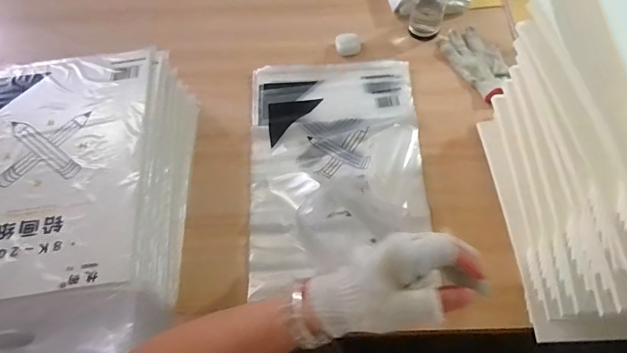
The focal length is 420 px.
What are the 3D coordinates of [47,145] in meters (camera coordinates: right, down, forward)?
(-0.380, -0.046, 0.623)

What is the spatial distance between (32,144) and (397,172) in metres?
0.538

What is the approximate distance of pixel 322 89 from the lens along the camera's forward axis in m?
0.815

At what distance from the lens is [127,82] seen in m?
0.661

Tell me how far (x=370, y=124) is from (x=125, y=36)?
2.427 ft

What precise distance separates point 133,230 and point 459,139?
0.539 m

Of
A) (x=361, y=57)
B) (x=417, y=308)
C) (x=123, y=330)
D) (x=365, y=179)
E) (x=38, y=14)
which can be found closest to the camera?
(x=417, y=308)

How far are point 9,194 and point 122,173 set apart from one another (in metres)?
0.149

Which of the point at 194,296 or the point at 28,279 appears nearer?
the point at 28,279

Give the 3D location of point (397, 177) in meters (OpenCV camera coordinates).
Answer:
(0.131, 0.001, 0.655)

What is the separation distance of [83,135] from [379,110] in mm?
485

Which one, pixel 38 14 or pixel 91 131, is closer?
pixel 91 131

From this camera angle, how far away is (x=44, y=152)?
2.015 feet

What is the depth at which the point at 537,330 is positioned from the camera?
0.548 meters

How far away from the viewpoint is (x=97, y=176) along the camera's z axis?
1.942 ft

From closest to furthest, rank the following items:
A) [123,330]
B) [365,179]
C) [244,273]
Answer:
[123,330] → [365,179] → [244,273]

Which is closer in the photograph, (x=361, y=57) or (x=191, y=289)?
(x=191, y=289)

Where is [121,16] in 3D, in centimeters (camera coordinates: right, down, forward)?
(-48.4, -40.8, 108.7)

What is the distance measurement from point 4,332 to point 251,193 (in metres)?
0.367

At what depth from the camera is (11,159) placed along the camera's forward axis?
2.000ft

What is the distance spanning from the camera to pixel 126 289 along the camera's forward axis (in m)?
0.518

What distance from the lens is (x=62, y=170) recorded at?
59.1cm

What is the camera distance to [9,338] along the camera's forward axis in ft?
1.655
